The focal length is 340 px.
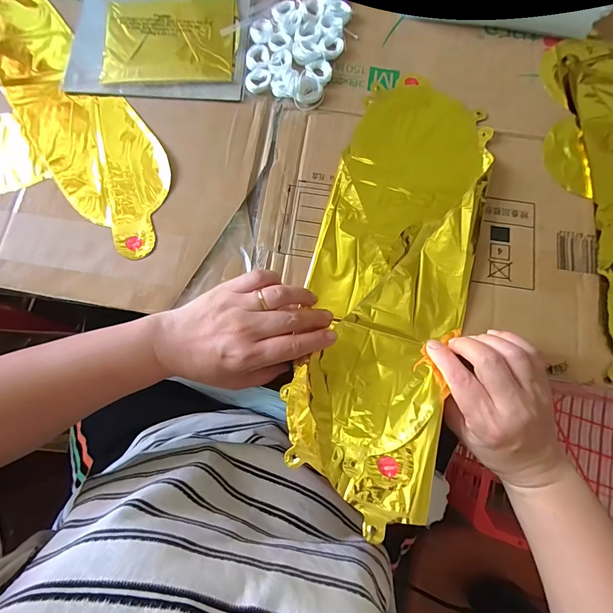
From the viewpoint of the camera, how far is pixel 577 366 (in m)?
0.319

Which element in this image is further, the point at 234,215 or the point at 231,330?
the point at 234,215

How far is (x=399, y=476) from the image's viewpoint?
271 mm

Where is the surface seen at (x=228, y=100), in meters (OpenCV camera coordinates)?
(-0.086, -0.227, 0.358)

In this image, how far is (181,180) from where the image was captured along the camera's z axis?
0.337m

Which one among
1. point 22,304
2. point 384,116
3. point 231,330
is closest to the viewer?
point 231,330

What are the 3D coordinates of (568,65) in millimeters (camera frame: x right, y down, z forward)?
(293, -272, 380)

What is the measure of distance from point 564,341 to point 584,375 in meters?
0.033

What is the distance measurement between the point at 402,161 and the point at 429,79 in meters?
0.115

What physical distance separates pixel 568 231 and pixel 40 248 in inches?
20.49

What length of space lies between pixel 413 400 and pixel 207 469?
7.16 inches

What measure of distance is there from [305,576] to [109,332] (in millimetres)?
217

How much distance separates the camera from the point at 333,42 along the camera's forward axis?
0.372 meters

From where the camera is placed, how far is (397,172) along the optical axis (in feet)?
1.141

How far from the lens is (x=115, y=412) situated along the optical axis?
1.416 feet

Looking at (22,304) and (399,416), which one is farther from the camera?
(22,304)

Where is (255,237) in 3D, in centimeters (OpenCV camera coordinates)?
(-5.1, -6.9, 33.3)

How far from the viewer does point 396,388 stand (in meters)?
0.300

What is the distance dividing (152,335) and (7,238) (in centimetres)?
20.6

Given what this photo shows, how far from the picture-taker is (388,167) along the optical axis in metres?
0.348

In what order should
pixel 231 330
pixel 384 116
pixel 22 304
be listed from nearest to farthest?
1. pixel 231 330
2. pixel 384 116
3. pixel 22 304

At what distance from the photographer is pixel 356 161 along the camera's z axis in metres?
0.344

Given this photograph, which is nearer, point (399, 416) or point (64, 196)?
point (399, 416)
